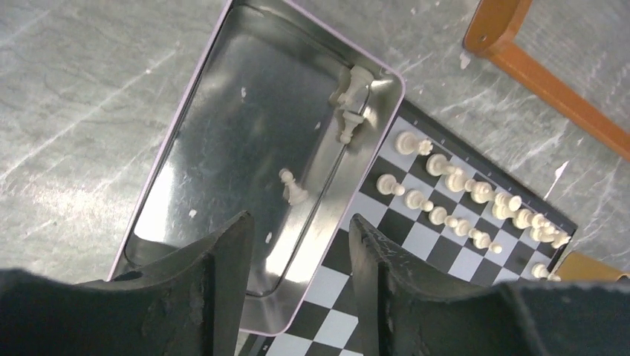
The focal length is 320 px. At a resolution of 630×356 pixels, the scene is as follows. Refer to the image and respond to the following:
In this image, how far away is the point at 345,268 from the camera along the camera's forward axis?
259 millimetres

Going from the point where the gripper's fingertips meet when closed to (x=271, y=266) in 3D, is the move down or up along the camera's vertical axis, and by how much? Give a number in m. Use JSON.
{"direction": "down", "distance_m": 0.051}

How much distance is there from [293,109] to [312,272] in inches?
4.49

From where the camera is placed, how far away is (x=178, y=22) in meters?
0.196

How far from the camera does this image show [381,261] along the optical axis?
8.8 cm

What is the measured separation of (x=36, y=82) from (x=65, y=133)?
30 millimetres

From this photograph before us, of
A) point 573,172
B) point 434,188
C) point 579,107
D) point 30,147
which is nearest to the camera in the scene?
point 30,147

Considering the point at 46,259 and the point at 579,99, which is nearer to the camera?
the point at 46,259

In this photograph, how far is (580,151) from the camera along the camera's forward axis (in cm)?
34.1

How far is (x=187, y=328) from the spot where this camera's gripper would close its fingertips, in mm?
82

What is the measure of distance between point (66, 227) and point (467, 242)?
316 millimetres

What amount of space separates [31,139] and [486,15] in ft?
1.062

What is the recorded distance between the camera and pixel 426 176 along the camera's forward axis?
26.3 centimetres

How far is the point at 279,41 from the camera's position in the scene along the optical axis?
0.214 metres

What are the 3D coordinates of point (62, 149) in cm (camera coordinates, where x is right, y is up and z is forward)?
(-15.3, 1.9, 19.2)

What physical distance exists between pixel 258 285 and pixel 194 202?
0.277 ft

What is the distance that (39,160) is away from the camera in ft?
0.623

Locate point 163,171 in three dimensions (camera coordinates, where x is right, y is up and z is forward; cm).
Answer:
(-9.9, 0.5, 21.1)

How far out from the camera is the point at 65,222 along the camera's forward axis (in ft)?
0.663

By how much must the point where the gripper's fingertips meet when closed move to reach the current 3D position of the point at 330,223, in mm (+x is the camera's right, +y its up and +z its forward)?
(17, -12, 71)

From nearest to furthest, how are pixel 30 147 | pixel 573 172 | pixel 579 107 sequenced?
pixel 30 147 < pixel 579 107 < pixel 573 172

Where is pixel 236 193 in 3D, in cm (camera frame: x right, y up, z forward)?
(-5.6, -1.0, 23.1)

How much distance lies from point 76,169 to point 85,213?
0.029 metres

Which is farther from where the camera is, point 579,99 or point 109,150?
point 579,99

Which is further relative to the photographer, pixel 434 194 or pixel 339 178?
pixel 434 194

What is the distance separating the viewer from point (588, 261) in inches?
14.16

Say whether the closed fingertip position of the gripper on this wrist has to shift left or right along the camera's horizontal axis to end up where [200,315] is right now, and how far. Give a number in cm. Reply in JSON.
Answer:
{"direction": "left", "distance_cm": 2.2}
